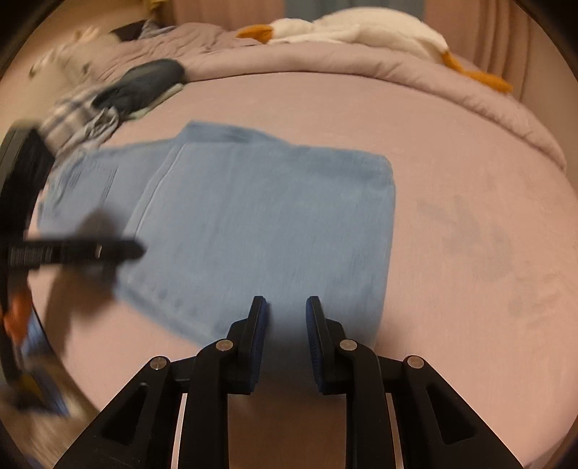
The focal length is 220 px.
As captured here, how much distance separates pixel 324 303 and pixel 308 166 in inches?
4.68

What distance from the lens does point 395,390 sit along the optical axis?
6.1cm

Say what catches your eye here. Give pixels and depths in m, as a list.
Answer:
- light-blue jeans (253, 217): 0.165 m
- pink bed (470, 253): 0.136 m

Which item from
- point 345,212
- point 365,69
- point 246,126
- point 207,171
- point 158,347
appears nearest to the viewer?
point 158,347

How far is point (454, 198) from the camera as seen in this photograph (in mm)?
168

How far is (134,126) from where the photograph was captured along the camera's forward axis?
35.4cm

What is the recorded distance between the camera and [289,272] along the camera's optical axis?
140 millimetres

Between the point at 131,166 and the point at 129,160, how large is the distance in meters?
0.023

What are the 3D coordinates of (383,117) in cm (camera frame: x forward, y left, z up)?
(26.0, -13.5, 18.6)

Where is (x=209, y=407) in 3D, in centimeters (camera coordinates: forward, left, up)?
(4.5, 2.1, -4.2)

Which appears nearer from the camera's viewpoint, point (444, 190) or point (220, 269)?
point (220, 269)

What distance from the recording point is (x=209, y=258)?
15.0 centimetres

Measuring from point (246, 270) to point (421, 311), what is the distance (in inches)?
4.60

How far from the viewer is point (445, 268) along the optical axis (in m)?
0.132

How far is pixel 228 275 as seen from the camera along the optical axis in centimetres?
14.3

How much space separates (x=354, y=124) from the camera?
24.7cm

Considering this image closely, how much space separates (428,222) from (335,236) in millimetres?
84
